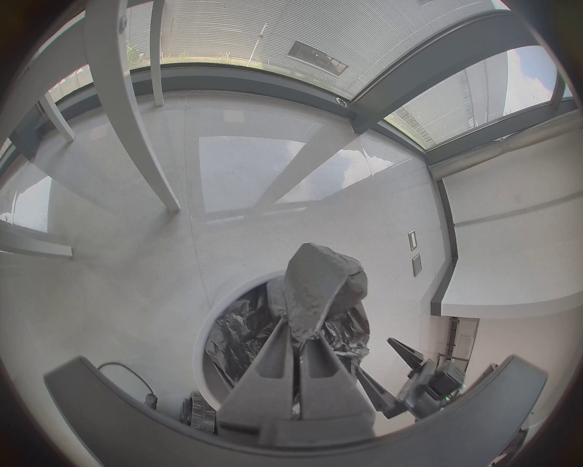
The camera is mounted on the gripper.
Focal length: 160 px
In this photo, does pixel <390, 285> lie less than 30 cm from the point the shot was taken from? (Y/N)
N.
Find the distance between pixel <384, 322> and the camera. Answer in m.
0.63
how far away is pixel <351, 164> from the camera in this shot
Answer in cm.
65
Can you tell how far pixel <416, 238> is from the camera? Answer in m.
0.90
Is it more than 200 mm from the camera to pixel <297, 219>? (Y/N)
Y.
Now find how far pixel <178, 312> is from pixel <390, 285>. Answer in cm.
84
